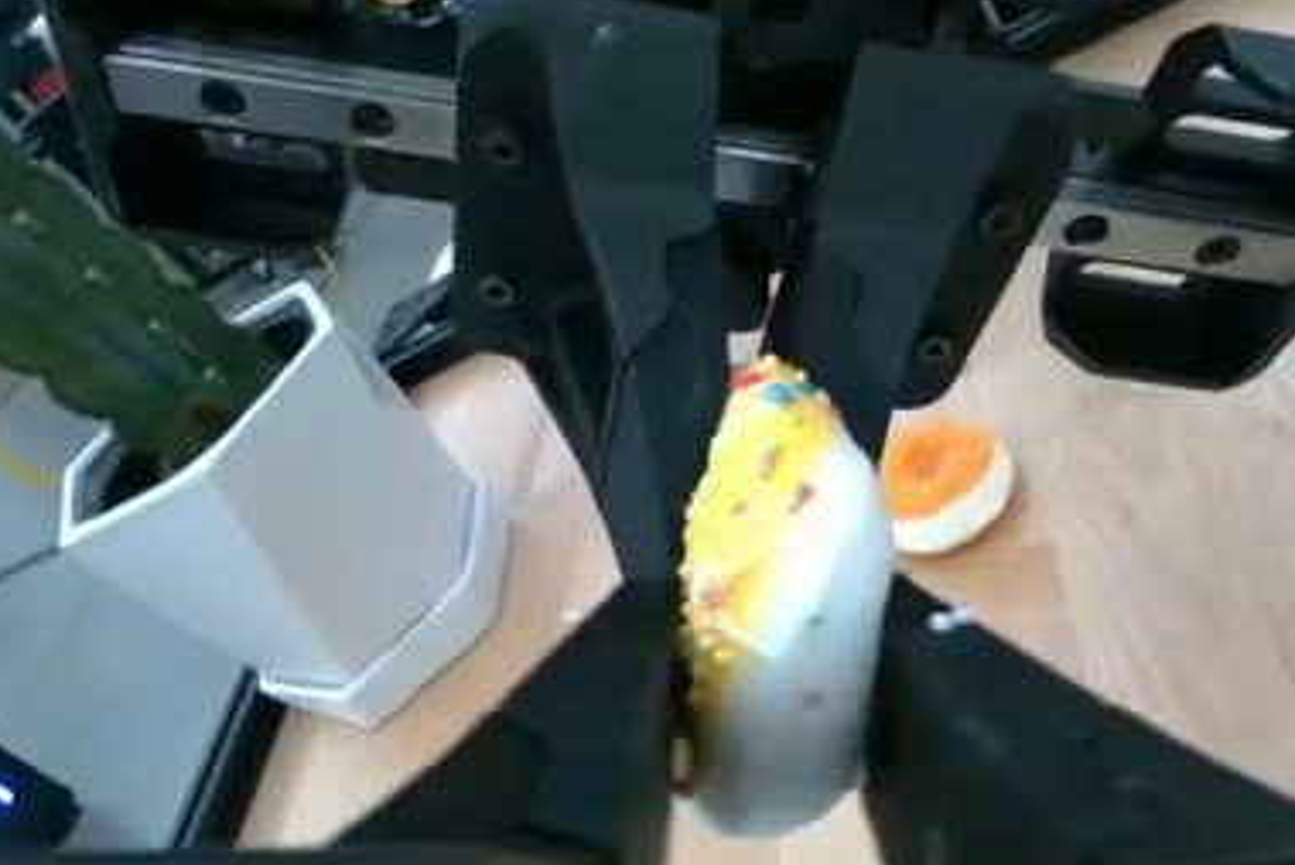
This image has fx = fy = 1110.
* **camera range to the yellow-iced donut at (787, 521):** 0.093 m
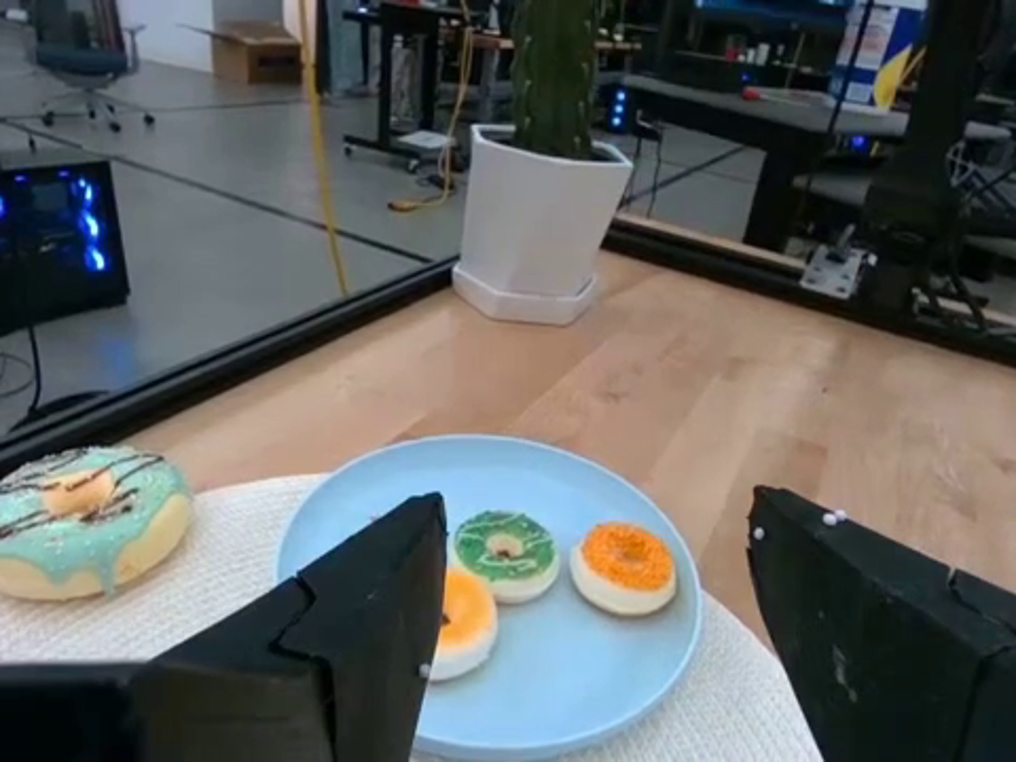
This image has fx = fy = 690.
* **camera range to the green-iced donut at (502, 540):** 0.321 m
